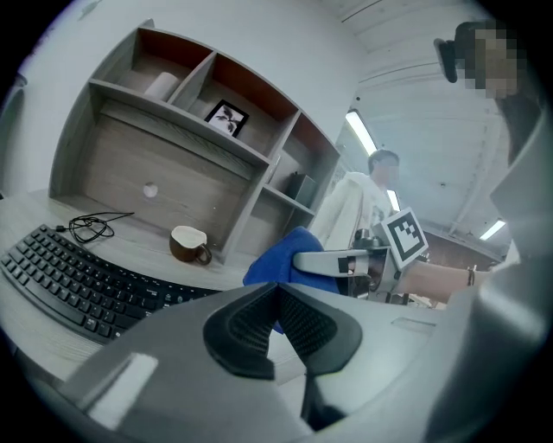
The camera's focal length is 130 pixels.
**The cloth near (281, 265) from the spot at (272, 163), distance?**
It's about 28.7 centimetres.

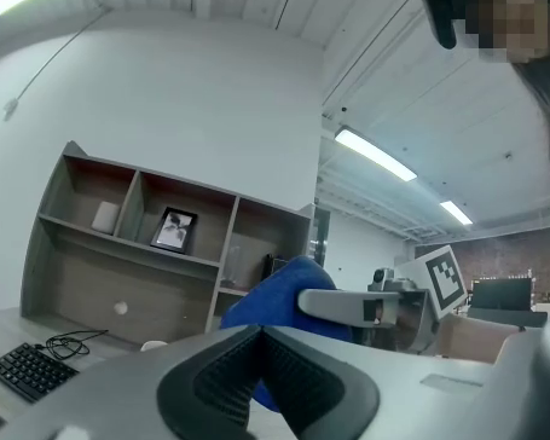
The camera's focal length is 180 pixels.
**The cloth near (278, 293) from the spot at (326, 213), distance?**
It's about 390.0 centimetres.

